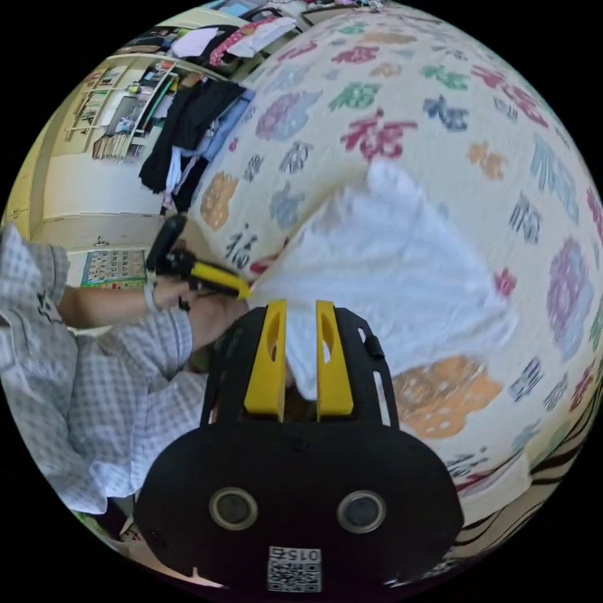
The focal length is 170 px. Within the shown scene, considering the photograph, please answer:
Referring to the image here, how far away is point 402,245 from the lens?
0.154 metres

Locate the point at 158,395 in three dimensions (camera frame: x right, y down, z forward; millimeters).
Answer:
(-218, 134, 195)

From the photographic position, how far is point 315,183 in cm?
19.4

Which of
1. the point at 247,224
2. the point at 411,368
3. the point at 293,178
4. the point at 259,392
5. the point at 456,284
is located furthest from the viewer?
the point at 247,224

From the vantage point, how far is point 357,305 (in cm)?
18.9

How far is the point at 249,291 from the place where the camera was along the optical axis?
266 mm

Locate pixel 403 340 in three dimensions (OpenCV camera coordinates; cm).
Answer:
(10.8, 3.5, 16.7)

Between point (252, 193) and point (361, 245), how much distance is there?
21.4 cm

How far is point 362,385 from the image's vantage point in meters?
0.065

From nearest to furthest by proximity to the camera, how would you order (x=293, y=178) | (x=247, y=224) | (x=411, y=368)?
1. (x=411, y=368)
2. (x=293, y=178)
3. (x=247, y=224)

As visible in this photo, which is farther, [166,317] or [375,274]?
[166,317]

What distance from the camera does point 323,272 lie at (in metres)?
0.198

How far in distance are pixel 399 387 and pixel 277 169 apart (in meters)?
0.346

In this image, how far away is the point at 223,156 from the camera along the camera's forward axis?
0.298m

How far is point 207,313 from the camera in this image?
32.7 cm

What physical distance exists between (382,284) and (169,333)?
0.334 m

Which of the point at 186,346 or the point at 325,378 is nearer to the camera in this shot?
the point at 325,378

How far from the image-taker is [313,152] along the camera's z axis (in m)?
0.186

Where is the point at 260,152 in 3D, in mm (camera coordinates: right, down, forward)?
(-74, -275, 238)

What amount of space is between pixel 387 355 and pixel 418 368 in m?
0.038

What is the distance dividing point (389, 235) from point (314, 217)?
0.089 meters

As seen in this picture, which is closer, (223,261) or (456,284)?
(456,284)

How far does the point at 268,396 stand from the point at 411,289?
0.164 metres
